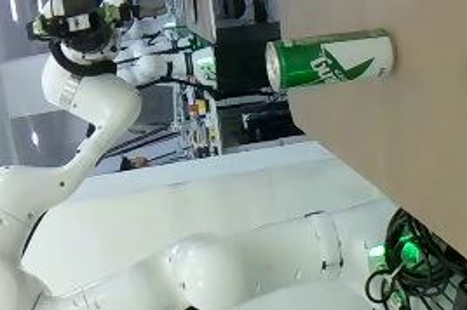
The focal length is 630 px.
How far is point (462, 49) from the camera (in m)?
0.522
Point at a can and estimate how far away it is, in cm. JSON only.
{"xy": [344, 58], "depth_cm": 64.1}
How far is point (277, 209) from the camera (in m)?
1.960
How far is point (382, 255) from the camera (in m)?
0.988
